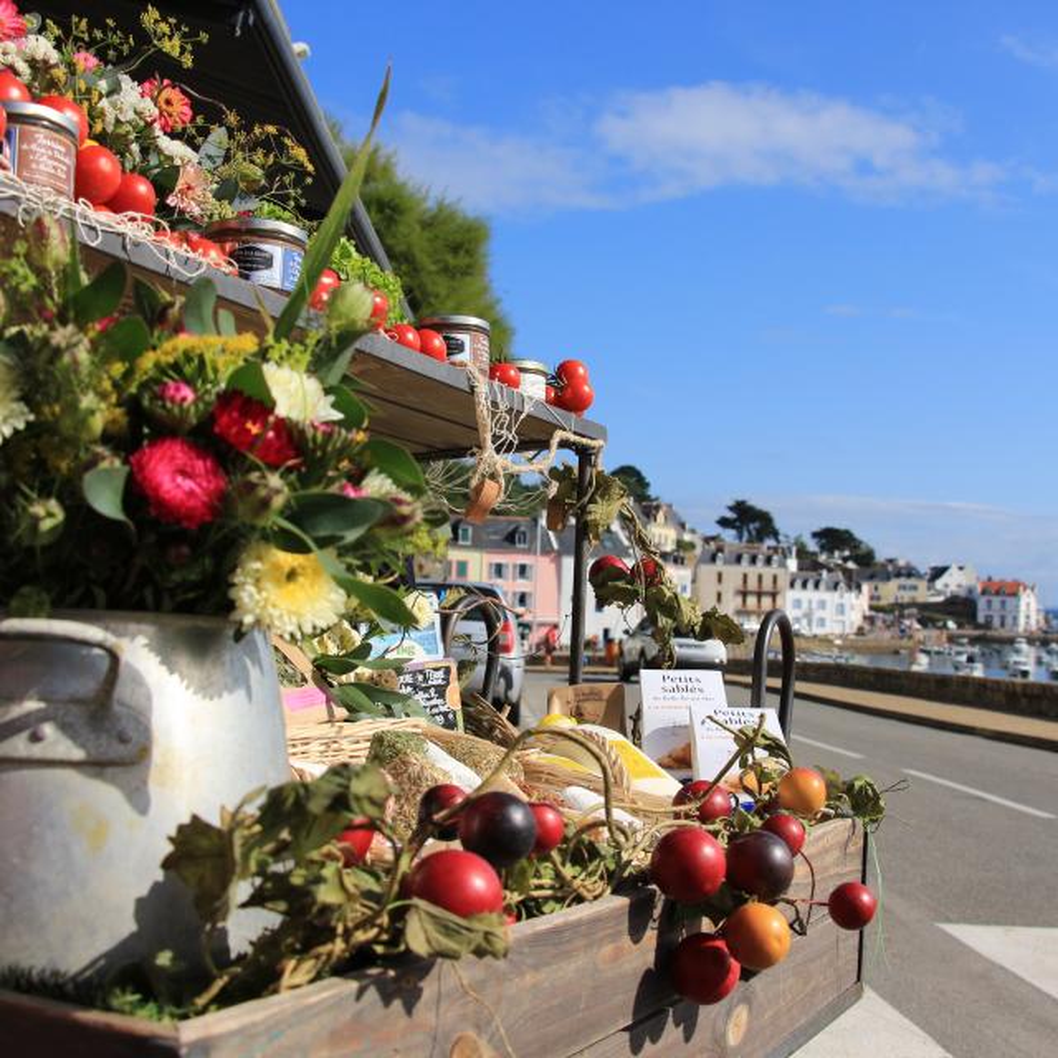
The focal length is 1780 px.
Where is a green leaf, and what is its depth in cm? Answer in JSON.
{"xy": [329, 227], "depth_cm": 128.6}
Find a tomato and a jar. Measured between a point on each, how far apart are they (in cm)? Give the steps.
Tomato: pixel (457, 883), depth ≈ 120.8 cm
Jar: pixel (262, 250), depth ≈ 173.7 cm
Offset in the image plane ≈ 55.5 cm
Depth offset = 173.7 - 120.8 = 52.9 cm
Total distance = √(offset in the image plane² + depth offset²) = √(55.5² + 52.9²) = 76.7 cm
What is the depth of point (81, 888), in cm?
117.7
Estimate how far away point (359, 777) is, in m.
1.152
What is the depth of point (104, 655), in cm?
118.8
